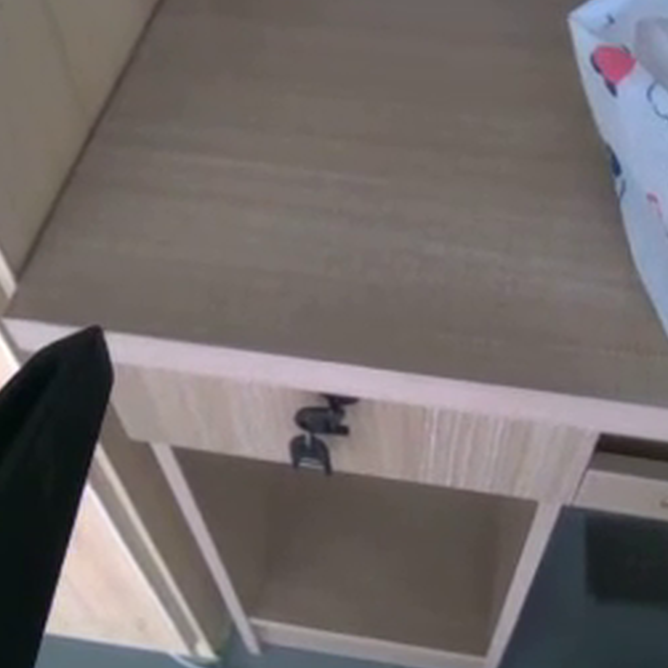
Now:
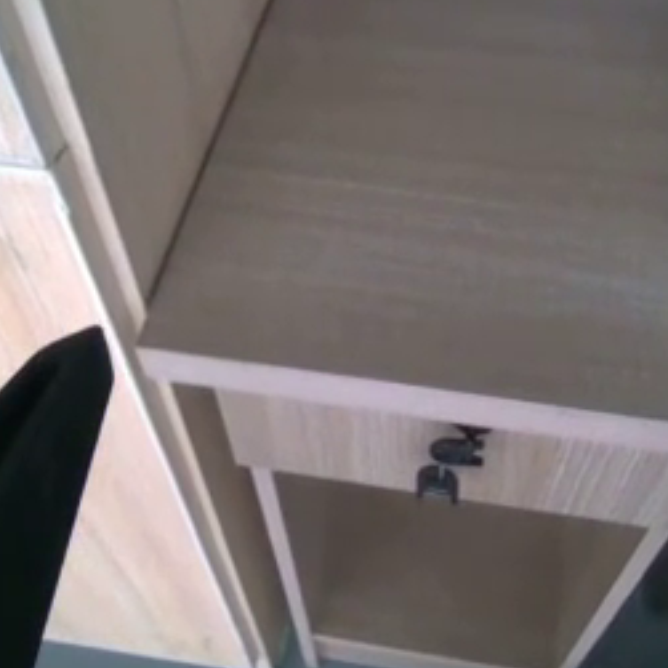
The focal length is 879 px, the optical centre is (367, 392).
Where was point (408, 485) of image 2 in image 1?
[286, 457]
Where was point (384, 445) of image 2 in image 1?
[262, 417]
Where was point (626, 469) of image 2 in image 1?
[494, 439]
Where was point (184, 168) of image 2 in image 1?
[62, 147]
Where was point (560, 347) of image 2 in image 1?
[415, 317]
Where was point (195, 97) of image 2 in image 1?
[72, 77]
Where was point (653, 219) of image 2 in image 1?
[520, 195]
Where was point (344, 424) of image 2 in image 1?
[219, 396]
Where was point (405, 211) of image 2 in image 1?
[278, 188]
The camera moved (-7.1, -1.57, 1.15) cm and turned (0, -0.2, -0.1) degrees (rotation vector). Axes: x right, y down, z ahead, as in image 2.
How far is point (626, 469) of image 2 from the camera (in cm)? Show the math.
Same point in image 1: (494, 439)
Lens distortion: small
Without the rotation = (494, 439) rotated by (0, 0.2, 0.1) degrees = (497, 439)
Shift in x = 497 - 626 = -129 px
Pixels from centre = 497 - 367 = 130 px
Depth = (focal length * move right - pixels from centre * move ahead) / shift = (879 * (-7.1) - 130 * 1.15) / (-129) = (-6240.9 - 149.5) / (-129) = -6390.4 / (-129) = 49.5 cm
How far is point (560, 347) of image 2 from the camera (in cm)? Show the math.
Same point in image 1: (415, 317)
Lens distortion: small
Without the rotation = (415, 317) rotated by (0, 0.2, 0.1) degrees = (418, 317)
Shift in x = 418 - 560 = -142 px
Pixels from centre = 418 - 367 = 51 px
Depth = (focal length * move right - pixels from centre * move ahead) / shift = (879 * (-7.1) - 51 * 1.15) / (-142) = (-6240.9 - 58.65) / (-142) = -6299.55 / (-142) = 44.4 cm
